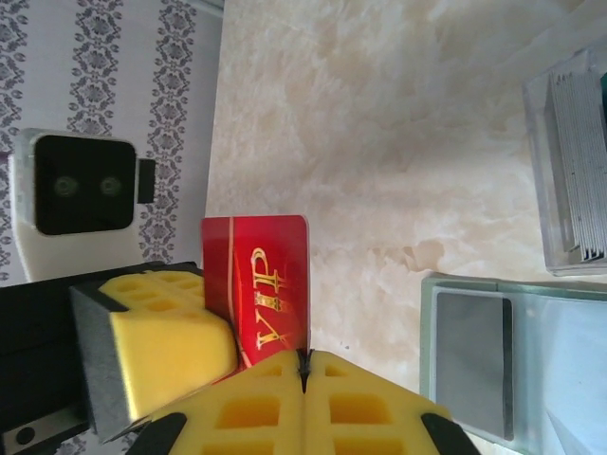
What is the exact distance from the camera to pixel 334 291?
0.391 m

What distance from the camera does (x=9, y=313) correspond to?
13.4 centimetres

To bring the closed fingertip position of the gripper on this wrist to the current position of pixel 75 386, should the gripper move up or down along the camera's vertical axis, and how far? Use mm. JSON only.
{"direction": "down", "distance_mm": 28}

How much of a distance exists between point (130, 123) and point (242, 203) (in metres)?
0.299

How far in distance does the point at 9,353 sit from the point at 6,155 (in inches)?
24.25

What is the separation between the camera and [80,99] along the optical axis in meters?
0.646

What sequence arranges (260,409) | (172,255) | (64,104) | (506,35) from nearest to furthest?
(260,409) < (506,35) < (64,104) < (172,255)

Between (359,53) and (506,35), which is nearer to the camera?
(506,35)

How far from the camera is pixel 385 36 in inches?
13.81

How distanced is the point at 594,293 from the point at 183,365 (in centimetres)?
21.5

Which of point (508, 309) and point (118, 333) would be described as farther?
point (508, 309)

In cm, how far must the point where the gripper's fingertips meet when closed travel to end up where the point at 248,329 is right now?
2.6

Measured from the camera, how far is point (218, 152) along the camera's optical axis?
2.249 feet

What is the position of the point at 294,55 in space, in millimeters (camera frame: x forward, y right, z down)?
(486, -12, -231)

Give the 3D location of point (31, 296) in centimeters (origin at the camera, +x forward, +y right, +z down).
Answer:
(13.9, -10.3, 2.4)

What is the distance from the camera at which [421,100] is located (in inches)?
12.27

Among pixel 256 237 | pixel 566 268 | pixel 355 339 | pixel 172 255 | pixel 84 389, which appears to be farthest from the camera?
pixel 172 255

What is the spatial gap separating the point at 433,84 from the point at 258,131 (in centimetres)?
31.1

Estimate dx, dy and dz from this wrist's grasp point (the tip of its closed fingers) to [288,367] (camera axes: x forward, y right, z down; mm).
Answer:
(-13, -4, -6)

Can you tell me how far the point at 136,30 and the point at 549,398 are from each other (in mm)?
808

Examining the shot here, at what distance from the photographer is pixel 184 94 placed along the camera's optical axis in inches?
29.40

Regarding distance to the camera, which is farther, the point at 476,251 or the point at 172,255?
the point at 172,255

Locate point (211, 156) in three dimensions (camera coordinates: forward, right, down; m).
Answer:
(0.712, -0.175, -0.143)

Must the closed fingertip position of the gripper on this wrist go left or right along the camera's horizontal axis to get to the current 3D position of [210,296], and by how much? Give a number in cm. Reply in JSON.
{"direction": "left", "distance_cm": 3.2}

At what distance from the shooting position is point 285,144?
1.617 ft

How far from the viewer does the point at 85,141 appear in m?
0.156

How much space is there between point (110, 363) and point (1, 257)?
0.635 metres
